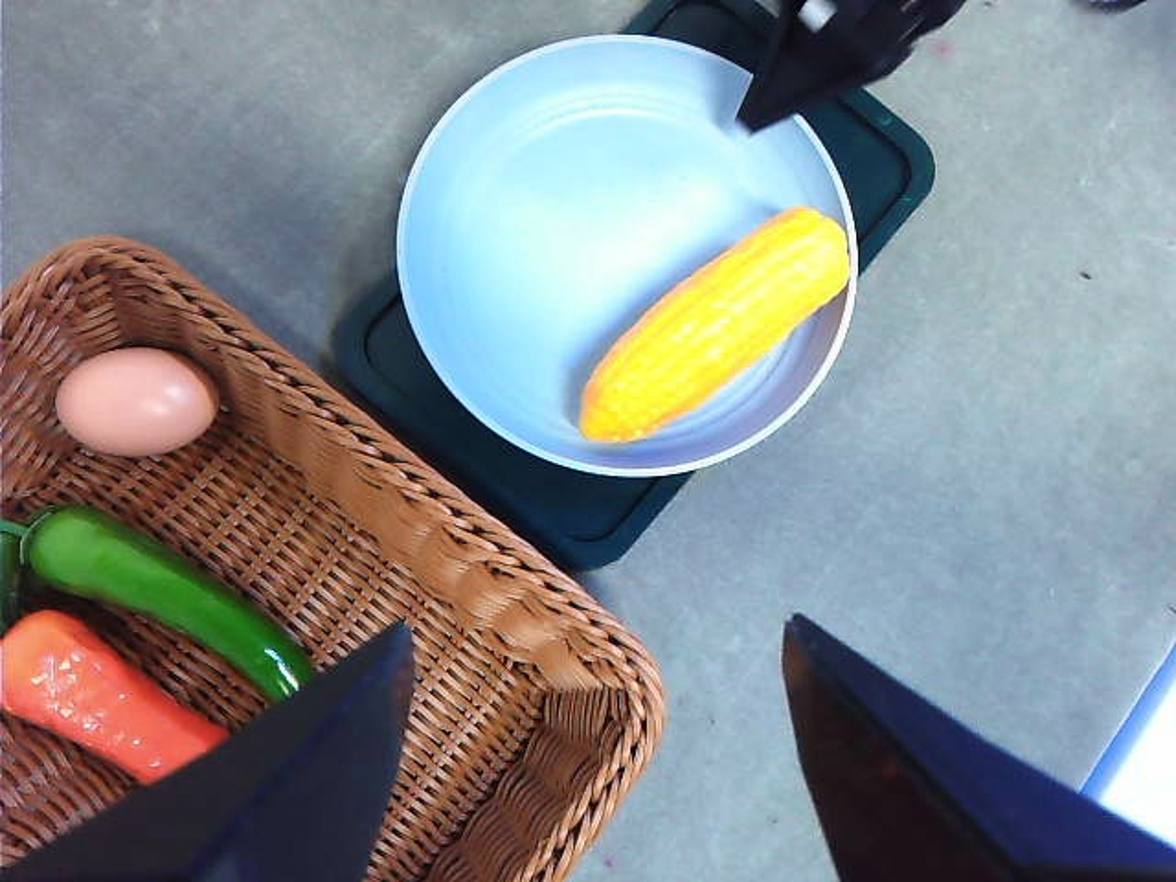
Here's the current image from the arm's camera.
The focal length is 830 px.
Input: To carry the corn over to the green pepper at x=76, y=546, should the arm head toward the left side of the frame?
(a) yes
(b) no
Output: (a) yes
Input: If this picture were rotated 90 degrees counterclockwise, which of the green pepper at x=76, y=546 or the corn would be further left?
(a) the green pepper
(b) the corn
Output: (b) the corn
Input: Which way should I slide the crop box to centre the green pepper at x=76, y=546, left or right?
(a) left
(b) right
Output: (a) left
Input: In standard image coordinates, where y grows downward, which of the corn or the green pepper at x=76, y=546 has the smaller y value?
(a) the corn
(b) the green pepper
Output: (a) the corn
